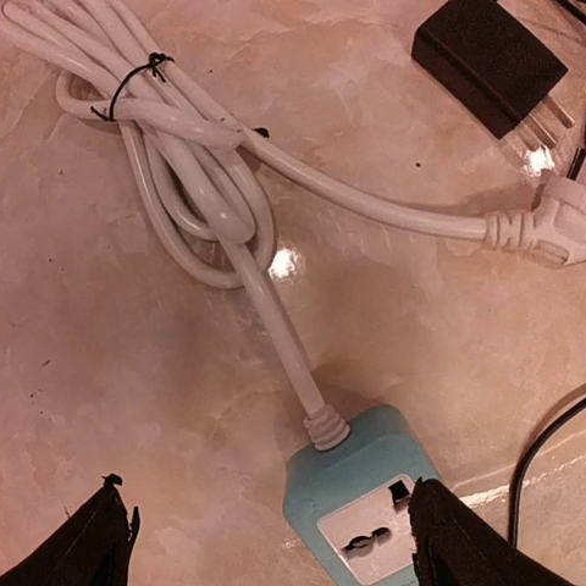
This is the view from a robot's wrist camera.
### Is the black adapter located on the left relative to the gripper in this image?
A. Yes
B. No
B

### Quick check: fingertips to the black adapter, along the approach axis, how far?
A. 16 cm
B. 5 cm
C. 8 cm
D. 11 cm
C

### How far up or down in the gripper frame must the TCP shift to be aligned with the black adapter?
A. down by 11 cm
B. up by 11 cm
B

